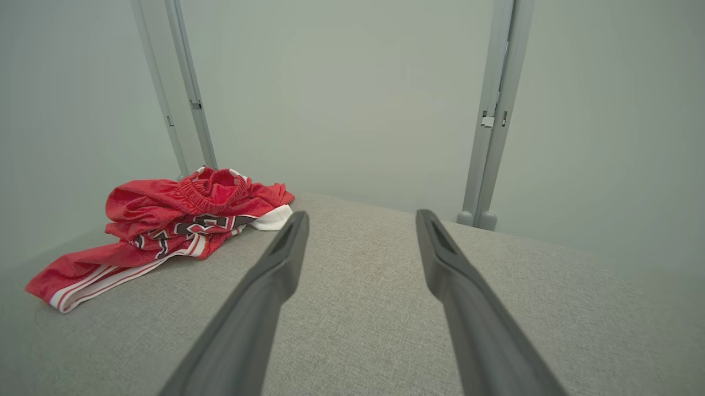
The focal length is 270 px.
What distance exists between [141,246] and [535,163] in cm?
74.6

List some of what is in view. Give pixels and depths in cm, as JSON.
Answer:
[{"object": "garment", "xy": [164, 219], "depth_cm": 32.1}]

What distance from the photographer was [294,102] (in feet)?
2.64

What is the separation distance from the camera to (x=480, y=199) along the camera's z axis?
697mm

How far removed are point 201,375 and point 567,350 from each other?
0.29m

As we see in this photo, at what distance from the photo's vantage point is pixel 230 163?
3.362ft

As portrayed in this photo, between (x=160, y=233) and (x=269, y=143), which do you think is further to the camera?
(x=269, y=143)

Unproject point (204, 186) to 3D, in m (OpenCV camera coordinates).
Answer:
(-0.209, -0.015, 0.377)

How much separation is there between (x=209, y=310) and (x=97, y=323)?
120 mm

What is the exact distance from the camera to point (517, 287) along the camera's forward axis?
296 mm

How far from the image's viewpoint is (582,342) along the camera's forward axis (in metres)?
0.23

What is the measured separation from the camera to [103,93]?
0.73 m

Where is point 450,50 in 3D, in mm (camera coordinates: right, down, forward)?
(212, -322, 586)

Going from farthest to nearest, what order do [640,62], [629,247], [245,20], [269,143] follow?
[269,143] → [245,20] → [629,247] → [640,62]

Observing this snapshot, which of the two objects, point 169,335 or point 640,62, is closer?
point 169,335

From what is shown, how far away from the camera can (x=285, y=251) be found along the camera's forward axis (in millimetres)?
85

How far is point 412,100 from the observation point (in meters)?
0.66

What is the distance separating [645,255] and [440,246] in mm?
814
